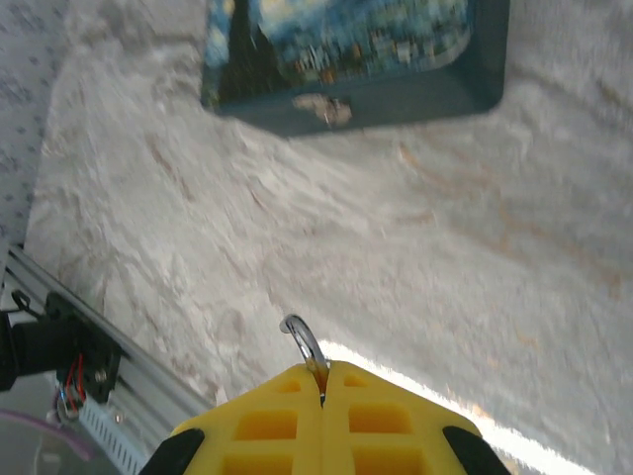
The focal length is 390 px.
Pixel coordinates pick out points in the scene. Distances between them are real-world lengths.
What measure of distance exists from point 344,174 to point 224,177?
128mm

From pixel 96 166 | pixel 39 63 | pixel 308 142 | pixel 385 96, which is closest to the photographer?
pixel 385 96

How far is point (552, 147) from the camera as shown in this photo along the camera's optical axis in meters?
0.197

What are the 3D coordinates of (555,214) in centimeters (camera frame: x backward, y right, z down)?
(-19.4, 12.0, -1.2)

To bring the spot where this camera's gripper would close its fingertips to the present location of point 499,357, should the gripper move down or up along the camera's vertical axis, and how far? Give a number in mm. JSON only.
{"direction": "down", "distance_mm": 28}

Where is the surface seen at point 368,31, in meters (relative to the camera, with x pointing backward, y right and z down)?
(-0.178, 0.023, -0.095)

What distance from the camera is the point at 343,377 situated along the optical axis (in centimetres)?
8.3

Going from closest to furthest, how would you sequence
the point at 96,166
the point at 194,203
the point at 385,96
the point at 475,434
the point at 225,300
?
1. the point at 475,434
2. the point at 385,96
3. the point at 225,300
4. the point at 194,203
5. the point at 96,166

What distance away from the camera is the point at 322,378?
8.3 cm

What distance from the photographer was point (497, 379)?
203 mm

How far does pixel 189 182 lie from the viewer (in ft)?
1.234

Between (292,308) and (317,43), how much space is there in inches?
7.09

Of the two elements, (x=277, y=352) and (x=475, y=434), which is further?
(x=277, y=352)

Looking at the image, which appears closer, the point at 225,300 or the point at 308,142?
the point at 308,142

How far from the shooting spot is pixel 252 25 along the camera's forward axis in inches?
8.81

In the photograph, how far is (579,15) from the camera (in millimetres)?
194

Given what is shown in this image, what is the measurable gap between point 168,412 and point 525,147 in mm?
373

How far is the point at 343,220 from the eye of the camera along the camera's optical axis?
0.269m

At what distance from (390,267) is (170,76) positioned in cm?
32.3

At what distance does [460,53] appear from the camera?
0.512 ft

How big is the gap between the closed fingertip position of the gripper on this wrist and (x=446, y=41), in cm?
14.2

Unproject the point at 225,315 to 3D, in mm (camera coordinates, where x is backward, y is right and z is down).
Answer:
(-333, -81, 67)

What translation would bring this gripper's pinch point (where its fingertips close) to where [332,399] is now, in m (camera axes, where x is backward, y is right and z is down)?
(0.020, 0.002, -0.005)

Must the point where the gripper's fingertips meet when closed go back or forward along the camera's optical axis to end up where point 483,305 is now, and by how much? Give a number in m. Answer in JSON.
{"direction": "forward", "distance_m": 0.117}

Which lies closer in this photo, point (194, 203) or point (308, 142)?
point (308, 142)

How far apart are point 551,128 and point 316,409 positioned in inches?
7.75

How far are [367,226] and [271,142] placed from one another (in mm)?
115
